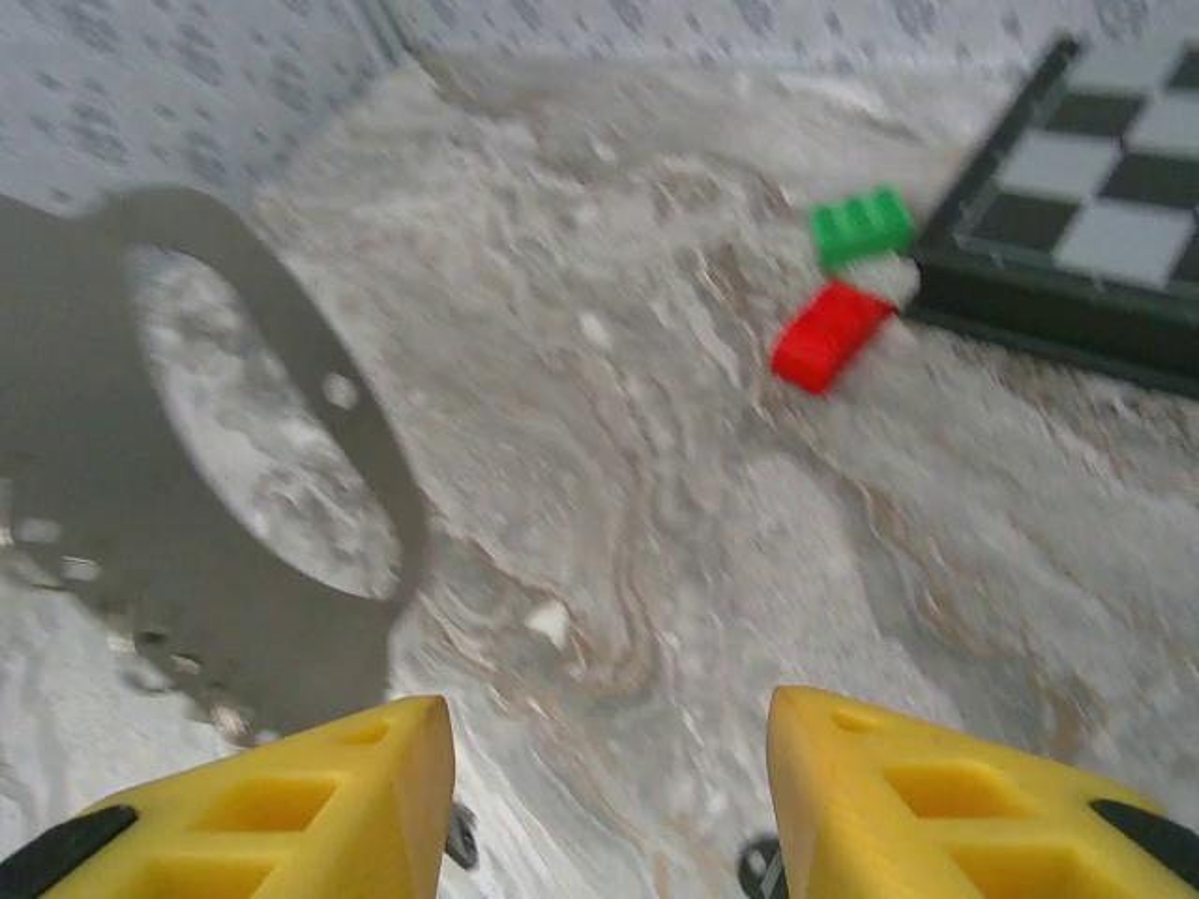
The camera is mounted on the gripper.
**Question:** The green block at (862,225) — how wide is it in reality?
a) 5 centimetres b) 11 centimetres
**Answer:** a)

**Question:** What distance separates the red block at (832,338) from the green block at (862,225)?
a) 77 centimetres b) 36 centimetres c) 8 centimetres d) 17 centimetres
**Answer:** c)

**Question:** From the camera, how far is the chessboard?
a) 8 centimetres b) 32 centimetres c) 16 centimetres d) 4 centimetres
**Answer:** b)

